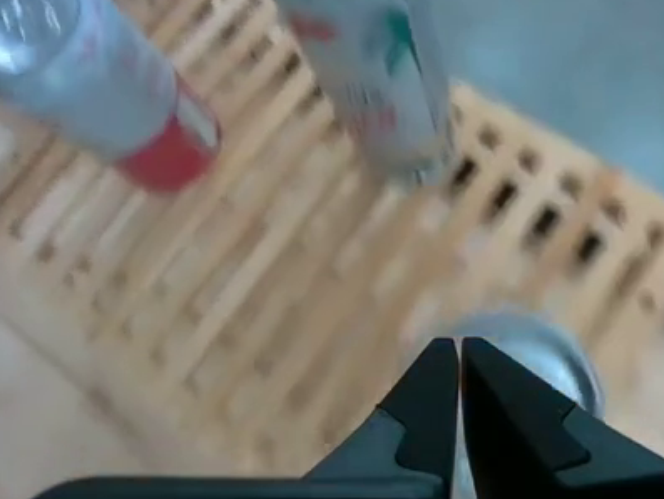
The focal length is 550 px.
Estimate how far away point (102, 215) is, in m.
0.33
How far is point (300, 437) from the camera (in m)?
0.28
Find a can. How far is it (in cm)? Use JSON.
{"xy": [59, 52], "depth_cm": 21.9}
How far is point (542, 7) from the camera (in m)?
1.48
